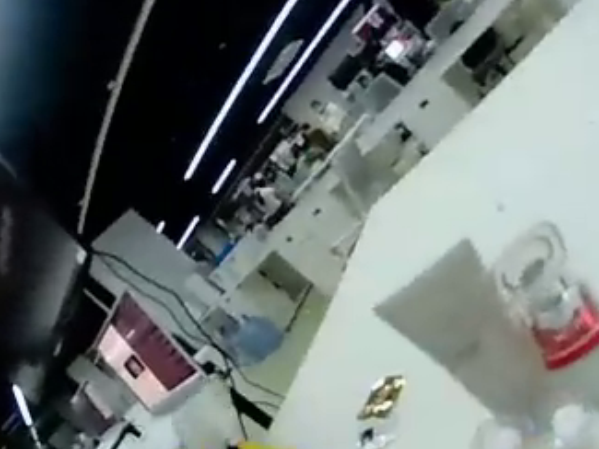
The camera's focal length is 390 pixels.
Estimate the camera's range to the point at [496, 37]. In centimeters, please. 266 cm.
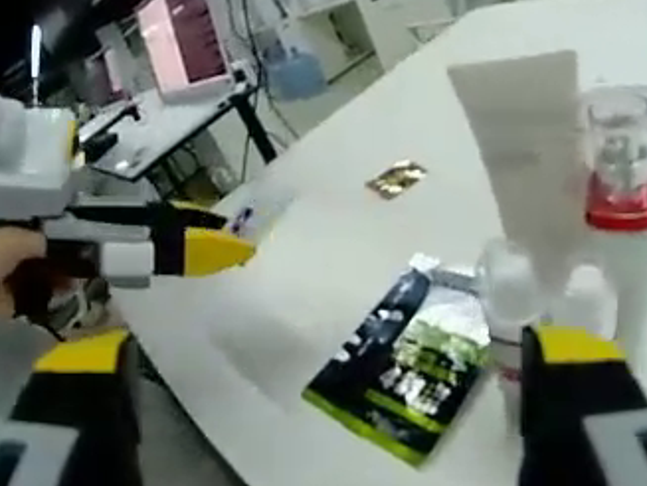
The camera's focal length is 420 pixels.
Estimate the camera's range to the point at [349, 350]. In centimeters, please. 32 cm.
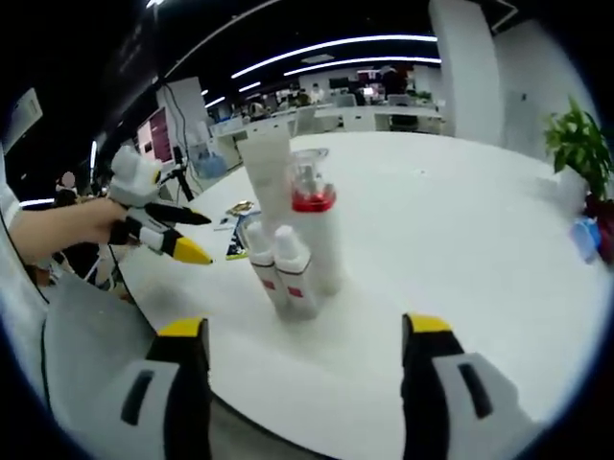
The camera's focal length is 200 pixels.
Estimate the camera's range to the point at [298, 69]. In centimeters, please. 415 cm.
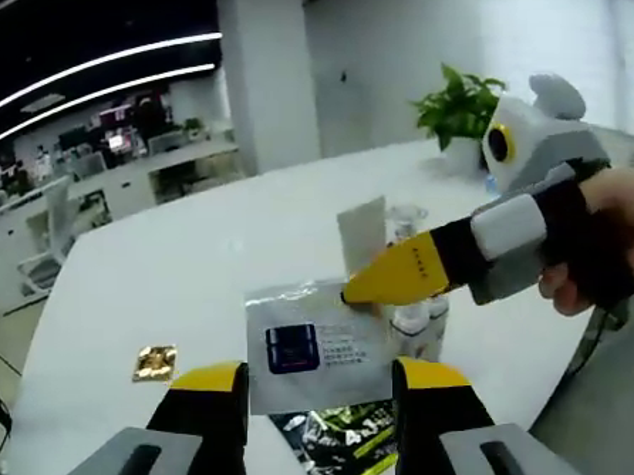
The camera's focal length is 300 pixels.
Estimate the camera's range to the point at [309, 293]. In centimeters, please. 15 cm.
